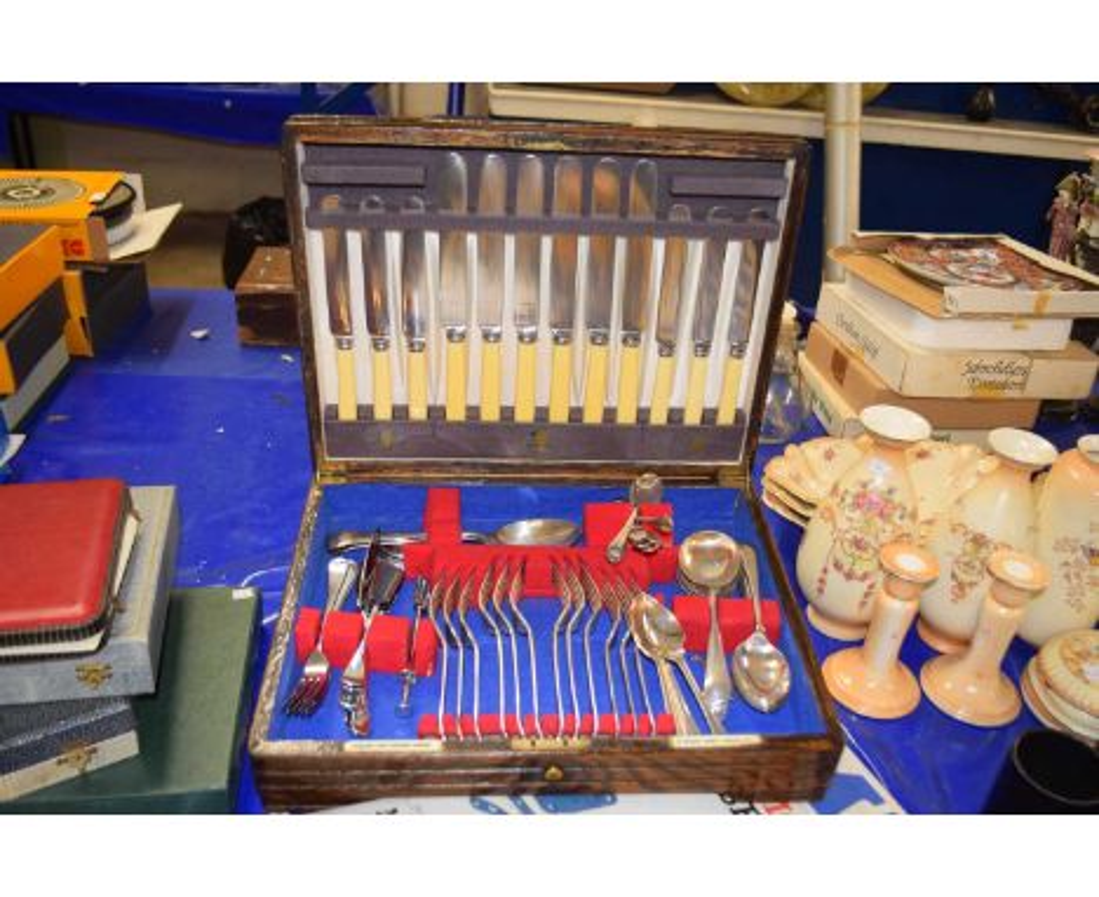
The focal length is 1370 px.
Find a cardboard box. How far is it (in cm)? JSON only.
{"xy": [931, 409], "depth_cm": 131.5}
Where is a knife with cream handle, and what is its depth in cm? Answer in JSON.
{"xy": [454, 282], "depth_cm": 117.5}
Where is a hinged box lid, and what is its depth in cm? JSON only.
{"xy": [538, 297], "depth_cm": 118.5}
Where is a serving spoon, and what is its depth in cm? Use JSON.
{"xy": [477, 538], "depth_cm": 118.5}
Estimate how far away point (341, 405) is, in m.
1.196
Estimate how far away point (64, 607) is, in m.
0.911
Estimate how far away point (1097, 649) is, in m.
1.047
